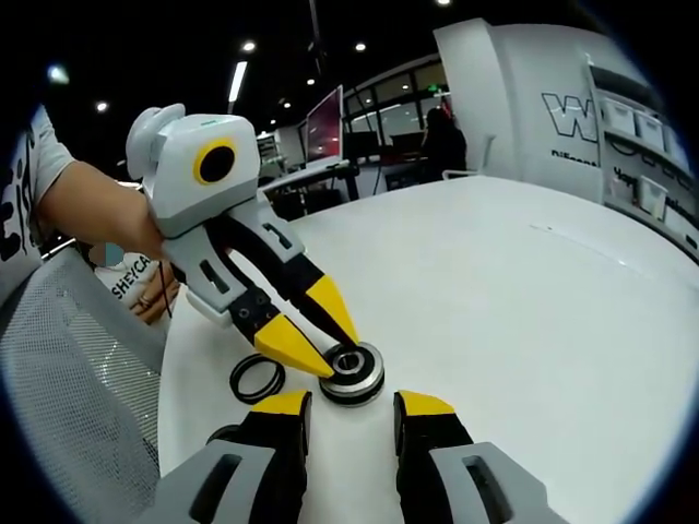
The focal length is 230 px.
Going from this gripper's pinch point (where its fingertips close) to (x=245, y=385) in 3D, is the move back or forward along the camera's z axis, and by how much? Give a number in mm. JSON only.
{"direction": "forward", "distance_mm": 23}

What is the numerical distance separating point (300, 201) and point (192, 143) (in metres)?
3.165

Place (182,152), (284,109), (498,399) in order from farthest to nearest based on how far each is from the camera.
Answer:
(284,109) > (498,399) > (182,152)

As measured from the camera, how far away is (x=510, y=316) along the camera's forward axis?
0.162 metres

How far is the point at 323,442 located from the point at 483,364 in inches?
4.49

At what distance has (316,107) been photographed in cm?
64.5

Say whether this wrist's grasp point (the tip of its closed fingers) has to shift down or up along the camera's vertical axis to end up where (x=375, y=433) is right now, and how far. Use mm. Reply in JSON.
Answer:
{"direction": "down", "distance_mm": 25}

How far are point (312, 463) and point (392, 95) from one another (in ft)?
13.840

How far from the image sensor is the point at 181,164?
8.6 cm

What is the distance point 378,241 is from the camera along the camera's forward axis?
34.0 centimetres

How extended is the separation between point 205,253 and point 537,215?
0.552 m

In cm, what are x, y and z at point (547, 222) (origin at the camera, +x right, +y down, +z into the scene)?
(38.4, -11.1, 32.3)

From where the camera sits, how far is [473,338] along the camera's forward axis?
0.153m

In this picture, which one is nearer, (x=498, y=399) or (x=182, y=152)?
(x=182, y=152)

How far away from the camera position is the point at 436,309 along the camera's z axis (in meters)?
0.190

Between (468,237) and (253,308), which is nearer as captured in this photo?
(253,308)

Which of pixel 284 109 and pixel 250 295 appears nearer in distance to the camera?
pixel 250 295

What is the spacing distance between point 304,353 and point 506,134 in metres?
2.449

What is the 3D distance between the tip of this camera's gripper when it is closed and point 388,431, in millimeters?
34

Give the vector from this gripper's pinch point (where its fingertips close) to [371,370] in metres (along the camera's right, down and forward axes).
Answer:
(0.008, -0.008, 0.002)

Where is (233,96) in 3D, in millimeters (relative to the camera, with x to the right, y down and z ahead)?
(-1687, -2592, 2189)

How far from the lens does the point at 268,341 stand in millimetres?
113

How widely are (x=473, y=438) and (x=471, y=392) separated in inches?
1.25

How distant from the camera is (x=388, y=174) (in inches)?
73.77

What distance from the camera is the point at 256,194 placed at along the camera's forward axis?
15.9cm

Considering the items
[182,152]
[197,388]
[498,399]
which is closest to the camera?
[182,152]

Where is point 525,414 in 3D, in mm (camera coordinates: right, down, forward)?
(104, 81, 90)
